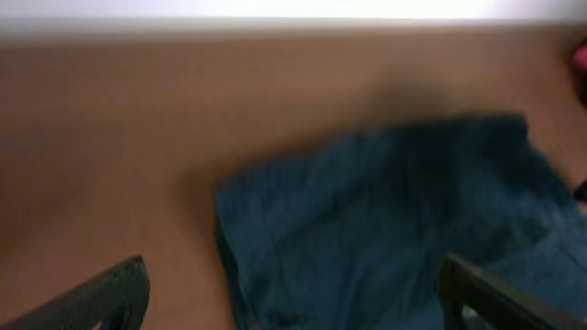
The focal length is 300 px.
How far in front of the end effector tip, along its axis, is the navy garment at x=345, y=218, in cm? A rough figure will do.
19 cm
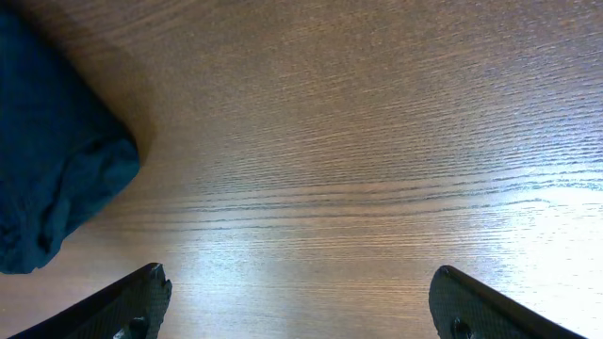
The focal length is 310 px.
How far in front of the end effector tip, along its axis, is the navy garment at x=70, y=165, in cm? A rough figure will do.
16 cm
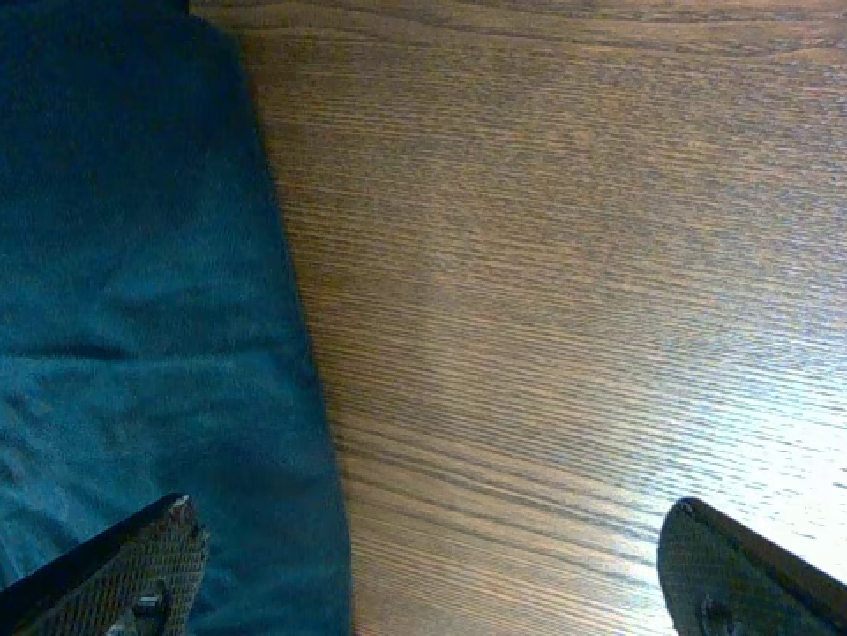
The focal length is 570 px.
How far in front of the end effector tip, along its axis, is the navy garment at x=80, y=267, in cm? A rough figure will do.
11 cm
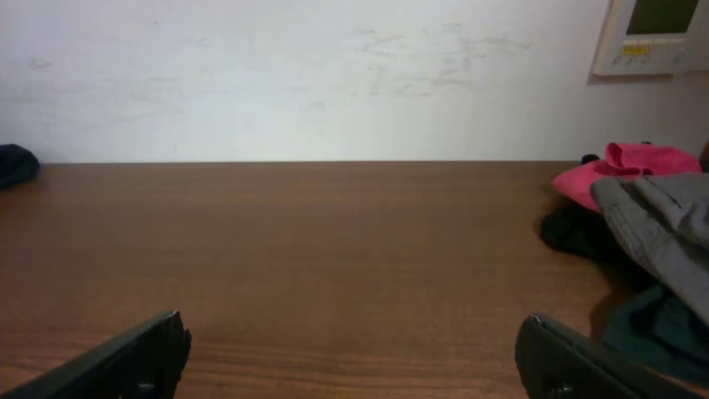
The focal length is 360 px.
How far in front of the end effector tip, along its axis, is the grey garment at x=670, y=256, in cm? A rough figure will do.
19 cm
